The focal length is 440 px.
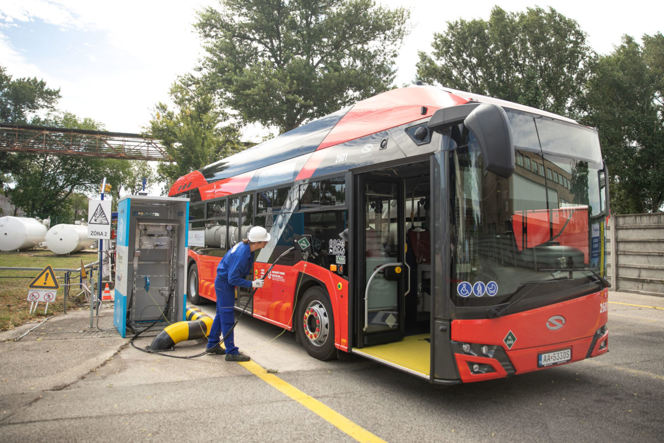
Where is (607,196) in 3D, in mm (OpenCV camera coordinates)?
(3225, -288, 5168)

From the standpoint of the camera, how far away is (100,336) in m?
7.59

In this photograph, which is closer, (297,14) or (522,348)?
(522,348)

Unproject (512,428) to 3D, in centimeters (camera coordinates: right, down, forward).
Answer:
(164, 189, 403)

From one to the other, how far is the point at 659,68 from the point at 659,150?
557 centimetres

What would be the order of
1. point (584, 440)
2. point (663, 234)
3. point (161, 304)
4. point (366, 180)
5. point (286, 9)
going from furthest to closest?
1. point (286, 9)
2. point (663, 234)
3. point (161, 304)
4. point (366, 180)
5. point (584, 440)

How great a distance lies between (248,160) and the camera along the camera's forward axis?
368 inches

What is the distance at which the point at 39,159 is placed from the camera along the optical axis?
5016 cm

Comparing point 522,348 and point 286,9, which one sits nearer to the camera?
point 522,348

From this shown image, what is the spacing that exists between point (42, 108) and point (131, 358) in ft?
177

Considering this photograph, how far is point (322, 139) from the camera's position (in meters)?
6.73

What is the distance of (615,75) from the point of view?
21.9m

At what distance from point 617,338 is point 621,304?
4476 millimetres

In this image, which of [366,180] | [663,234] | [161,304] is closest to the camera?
[366,180]

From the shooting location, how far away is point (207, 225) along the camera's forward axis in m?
10.6

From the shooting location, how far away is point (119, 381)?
529 centimetres

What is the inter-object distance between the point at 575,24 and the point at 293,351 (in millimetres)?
24693

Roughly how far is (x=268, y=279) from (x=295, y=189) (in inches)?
66.3

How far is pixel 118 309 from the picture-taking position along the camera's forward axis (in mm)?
8039

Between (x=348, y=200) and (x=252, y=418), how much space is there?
9.02ft

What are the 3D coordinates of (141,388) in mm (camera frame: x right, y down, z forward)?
(-2177, 1911, 5062)

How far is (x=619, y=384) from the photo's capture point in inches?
207
